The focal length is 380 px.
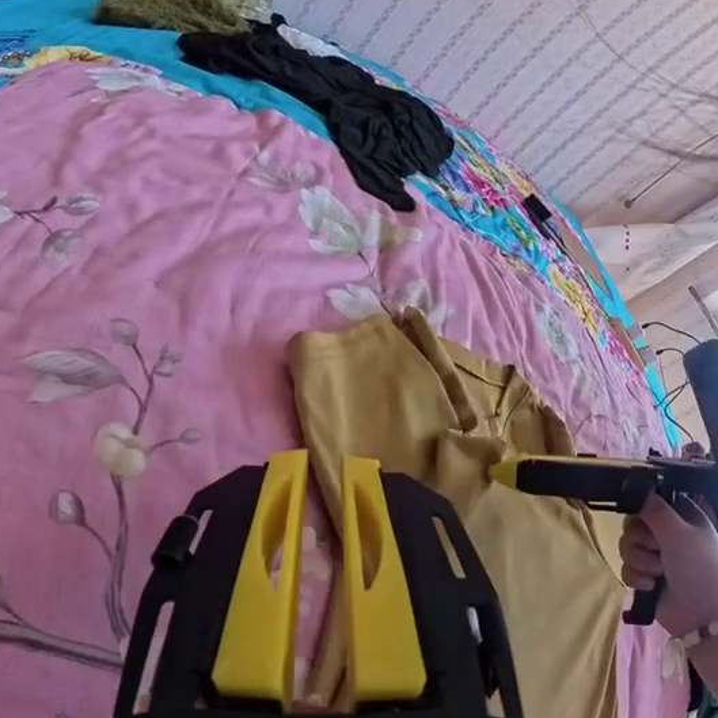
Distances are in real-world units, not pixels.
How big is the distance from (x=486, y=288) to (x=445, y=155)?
0.483 m

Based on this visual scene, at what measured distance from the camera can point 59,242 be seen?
21.9cm

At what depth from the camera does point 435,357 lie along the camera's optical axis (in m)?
0.364

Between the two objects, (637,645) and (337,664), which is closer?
(337,664)

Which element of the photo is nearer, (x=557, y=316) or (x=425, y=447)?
(x=425, y=447)

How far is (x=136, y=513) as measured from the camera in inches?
6.03

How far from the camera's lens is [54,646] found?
0.099 metres

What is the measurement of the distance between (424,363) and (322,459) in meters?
0.165

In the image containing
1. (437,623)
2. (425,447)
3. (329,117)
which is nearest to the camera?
(437,623)

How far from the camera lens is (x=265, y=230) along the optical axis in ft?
1.095

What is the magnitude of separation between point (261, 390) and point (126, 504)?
0.111 m

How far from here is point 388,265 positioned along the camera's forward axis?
1.396 ft

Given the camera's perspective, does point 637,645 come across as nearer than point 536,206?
Yes

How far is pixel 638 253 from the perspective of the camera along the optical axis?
1694 mm

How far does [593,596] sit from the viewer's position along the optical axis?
1.052 ft

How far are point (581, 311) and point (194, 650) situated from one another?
1.044 meters

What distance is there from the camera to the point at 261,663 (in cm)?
5.1

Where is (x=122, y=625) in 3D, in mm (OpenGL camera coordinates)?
(-107, -113, -121)

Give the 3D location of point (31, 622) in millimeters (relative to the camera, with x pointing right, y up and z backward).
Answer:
(-144, -105, -99)

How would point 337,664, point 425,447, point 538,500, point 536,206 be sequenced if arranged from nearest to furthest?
point 337,664, point 425,447, point 538,500, point 536,206

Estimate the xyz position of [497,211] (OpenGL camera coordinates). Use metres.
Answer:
(0.332, 0.368, -0.885)

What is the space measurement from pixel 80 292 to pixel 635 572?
1.412ft

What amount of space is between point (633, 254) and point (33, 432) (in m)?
2.303
